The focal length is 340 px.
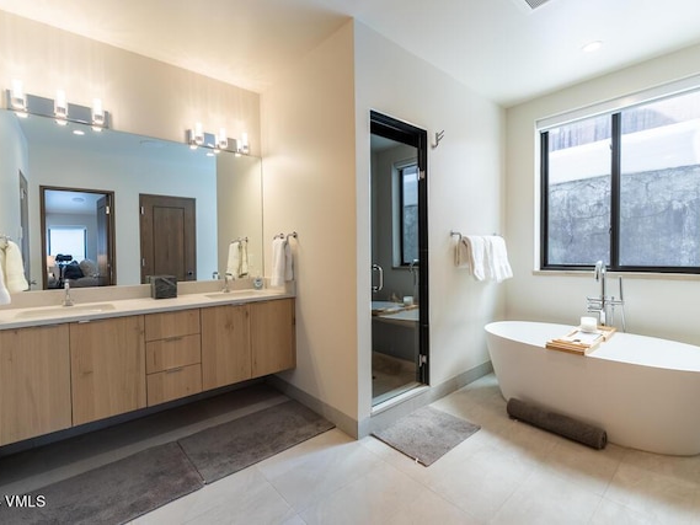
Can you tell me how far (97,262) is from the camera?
7.82ft

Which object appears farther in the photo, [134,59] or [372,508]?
[134,59]

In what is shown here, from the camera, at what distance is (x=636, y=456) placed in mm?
2050

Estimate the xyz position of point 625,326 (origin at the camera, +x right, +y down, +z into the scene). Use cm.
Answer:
(232, 54, 289)

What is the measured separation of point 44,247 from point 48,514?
1.54m

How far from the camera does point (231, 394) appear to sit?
2953 mm

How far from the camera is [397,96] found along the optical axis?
8.02 ft

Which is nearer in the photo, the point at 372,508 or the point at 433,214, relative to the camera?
the point at 372,508

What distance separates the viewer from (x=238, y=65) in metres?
2.60

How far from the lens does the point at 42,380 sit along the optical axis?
1.76 m

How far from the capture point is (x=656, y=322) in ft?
8.98

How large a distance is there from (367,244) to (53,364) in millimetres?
1888

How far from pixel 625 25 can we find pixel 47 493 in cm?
437

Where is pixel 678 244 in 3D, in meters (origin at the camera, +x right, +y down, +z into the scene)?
(2.60, -0.15, 2.72)

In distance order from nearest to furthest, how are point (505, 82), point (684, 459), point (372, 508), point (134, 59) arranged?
point (372, 508)
point (684, 459)
point (134, 59)
point (505, 82)

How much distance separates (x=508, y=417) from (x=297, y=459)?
5.15ft

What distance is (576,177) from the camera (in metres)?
3.26

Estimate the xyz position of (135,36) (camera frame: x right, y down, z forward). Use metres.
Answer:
(-1.42, -1.50, 2.23)

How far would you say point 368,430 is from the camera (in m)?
2.31

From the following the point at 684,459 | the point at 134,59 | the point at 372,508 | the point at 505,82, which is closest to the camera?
the point at 372,508

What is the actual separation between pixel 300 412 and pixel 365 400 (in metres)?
0.62

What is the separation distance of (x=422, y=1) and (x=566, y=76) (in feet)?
5.59

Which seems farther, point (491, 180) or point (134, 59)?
point (491, 180)
